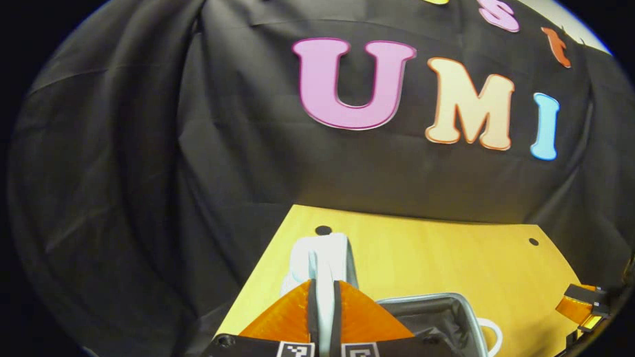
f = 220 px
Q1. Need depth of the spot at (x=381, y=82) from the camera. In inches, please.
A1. Approximately 20.3 inches

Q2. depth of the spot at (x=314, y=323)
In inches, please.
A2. Approximately 3.2 inches

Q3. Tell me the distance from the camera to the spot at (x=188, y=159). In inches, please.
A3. Approximately 26.7 inches

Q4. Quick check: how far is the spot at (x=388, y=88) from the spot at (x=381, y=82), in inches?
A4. Approximately 1.0 inches

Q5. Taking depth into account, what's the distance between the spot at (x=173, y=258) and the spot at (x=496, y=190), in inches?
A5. Approximately 46.8 inches

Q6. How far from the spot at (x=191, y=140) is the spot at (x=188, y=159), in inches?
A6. Approximately 3.0 inches

